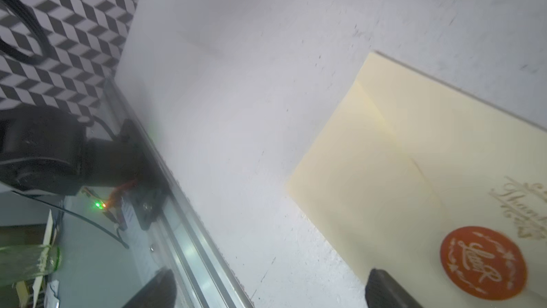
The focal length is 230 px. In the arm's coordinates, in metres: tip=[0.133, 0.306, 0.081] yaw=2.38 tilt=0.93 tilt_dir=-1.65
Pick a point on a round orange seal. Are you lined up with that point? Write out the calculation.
Round orange seal: pixel (484, 264)
Going straight down, the gripper lands at: (330, 251)
Offset right in the picture ≈ 0.073 m
Offset up in the picture ≈ 0.003 m
Picture right, in the arm's axes = (cos(yaw), sin(yaw)) = (cos(2.38), sin(2.38)) = (-0.724, 0.690)
Picture up, in the arm's axes = (-sin(yaw), cos(yaw)) = (-0.690, -0.724)
Move = offset right · picture right + offset up · picture up = 0.073 · (-0.724, 0.690) + 0.003 · (-0.690, -0.724) = (-0.055, 0.048) m
Goal = tip + move = (0.133, 0.306) + (-0.055, 0.048) = (0.078, 0.354) m
Distance to move = √((-0.055)² + 0.048²) = 0.073 m
Lined up (within 0.02 m)? 0.073 ≥ 0.02, so no
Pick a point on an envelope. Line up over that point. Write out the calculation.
Envelope: pixel (419, 163)
Going straight down, the gripper lands at: (330, 251)
Offset right in the picture ≈ 0.053 m
Offset up in the picture ≈ 0.048 m
Picture right, in the arm's axes = (cos(yaw), sin(yaw)) = (cos(2.38), sin(2.38)) = (-0.724, 0.690)
Picture up, in the arm's axes = (-sin(yaw), cos(yaw)) = (-0.690, -0.724)
Move = offset right · picture right + offset up · picture up = 0.053 · (-0.724, 0.690) + 0.048 · (-0.690, -0.724) = (-0.071, 0.002) m
Goal = tip + move = (0.133, 0.306) + (-0.071, 0.002) = (0.062, 0.308) m
Distance to move = √((-0.071)² + 0.002²) = 0.071 m
Lined up already (within 0.02 m)? 0.071 ≥ 0.02, so no
